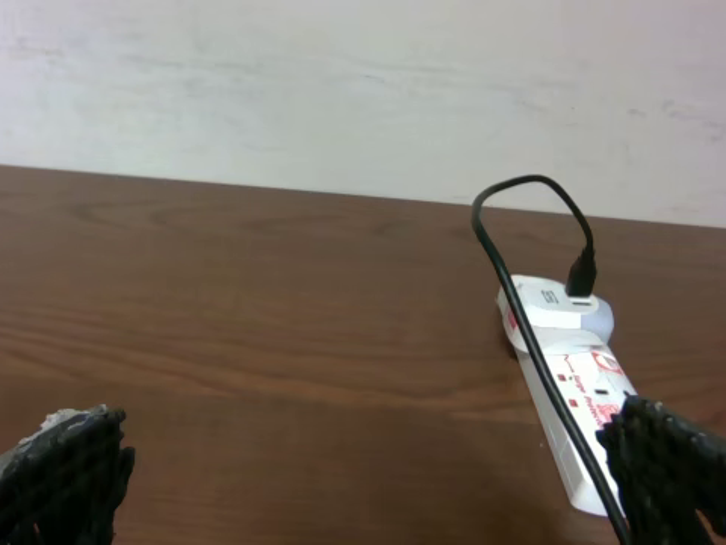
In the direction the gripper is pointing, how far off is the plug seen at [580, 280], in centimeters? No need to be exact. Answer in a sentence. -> The approach-axis offset between the TCP and the plug seen at [580, 280] is 26 cm.
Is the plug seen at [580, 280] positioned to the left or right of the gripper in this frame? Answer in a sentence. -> To center on the plug seen at [580, 280], the arm must translate right.
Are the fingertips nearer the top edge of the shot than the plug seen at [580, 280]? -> No.
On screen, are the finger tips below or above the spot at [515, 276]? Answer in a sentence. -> In the frame, the finger tips are below the spot at [515, 276].
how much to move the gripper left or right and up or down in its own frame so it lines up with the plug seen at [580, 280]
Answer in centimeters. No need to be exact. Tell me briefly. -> You'd move 17 cm to the right and 9 cm down.
